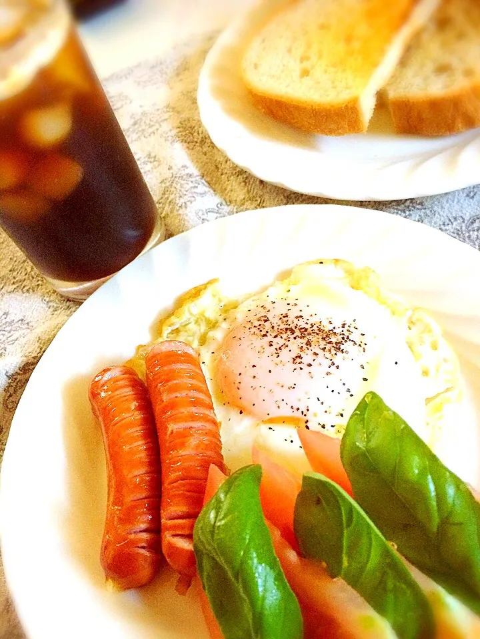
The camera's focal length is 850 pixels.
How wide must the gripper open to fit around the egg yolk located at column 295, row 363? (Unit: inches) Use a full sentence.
From the image, the width of the egg yolk located at column 295, row 363 is estimated at 1.9 inches.

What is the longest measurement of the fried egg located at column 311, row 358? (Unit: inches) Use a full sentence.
Tip to tip, the fried egg located at column 311, row 358 measures about 4.8 inches.

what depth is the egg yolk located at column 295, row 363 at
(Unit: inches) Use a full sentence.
The egg yolk located at column 295, row 363 is at a depth of 13.5 inches.

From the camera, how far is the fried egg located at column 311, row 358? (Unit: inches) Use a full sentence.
In this image, the depth of the fried egg located at column 311, row 358 is roughly 13.5 inches.

